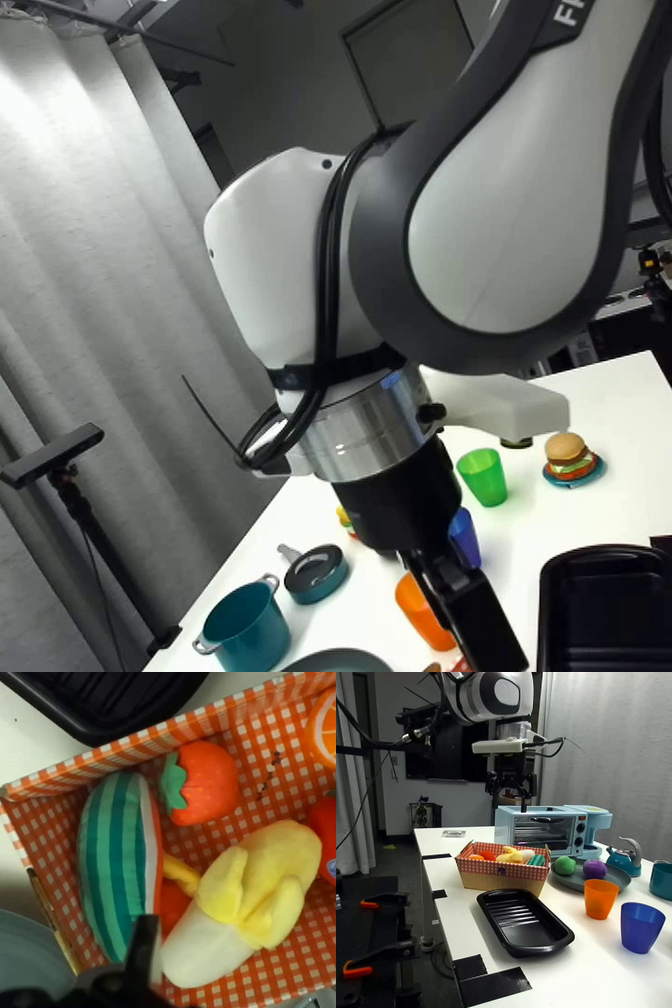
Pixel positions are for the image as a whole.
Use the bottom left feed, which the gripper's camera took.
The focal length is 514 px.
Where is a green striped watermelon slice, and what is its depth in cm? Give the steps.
Pixel: (116, 858)
Edge pixels: (77, 867), (159, 867)
Size in the image = 159 - 77 = 82 px
Physical size ≈ 4.9 cm
Depth = focal length · physical size / size in the image = 514 · 4.9 / 82 = 30.7 cm
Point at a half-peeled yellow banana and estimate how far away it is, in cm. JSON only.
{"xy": [277, 882], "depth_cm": 29.9}
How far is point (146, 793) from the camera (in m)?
0.33
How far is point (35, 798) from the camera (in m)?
0.31
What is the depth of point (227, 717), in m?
0.29
